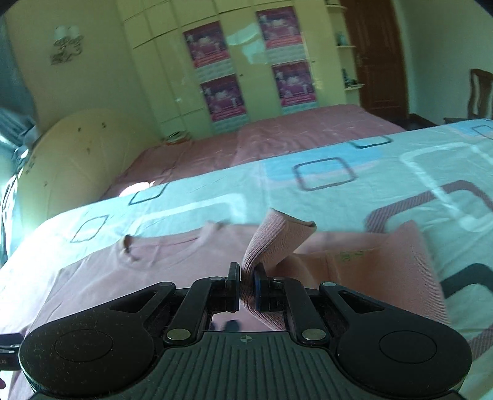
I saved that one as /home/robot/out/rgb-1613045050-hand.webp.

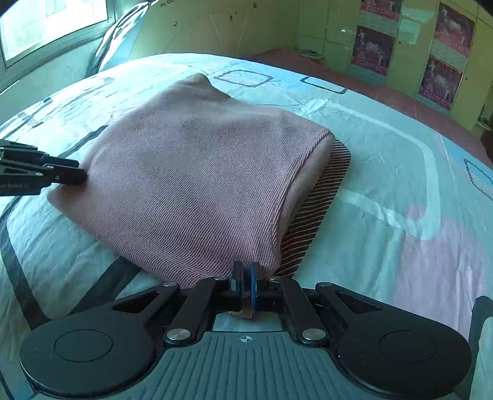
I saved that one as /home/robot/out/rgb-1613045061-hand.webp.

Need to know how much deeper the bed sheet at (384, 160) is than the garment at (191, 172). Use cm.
The bed sheet at (384, 160) sits 6.4 centimeters further back.

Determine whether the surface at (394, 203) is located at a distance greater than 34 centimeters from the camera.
No.

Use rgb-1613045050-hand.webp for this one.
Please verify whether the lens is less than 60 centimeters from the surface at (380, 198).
Yes.

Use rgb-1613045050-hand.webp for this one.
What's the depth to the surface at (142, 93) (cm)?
The surface at (142, 93) sits about 206.7 centimeters away.

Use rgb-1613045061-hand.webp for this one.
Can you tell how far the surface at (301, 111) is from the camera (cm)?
29.7 centimeters, roughly.

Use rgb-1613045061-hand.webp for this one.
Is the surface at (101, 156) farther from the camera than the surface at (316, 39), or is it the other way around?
My answer is the surface at (316, 39).

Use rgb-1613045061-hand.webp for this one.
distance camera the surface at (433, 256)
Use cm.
I'd say 14.5 centimeters.

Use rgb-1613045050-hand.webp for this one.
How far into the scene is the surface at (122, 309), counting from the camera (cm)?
Its depth is about 6.7 centimeters.

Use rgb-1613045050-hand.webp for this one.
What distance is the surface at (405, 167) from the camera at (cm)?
It's 36.1 centimeters away.

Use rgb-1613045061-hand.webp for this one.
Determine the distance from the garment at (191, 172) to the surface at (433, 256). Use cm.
Around 21.1 centimeters, point to point.

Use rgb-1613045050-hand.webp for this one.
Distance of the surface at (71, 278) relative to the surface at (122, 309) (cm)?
Around 42.7 centimeters.

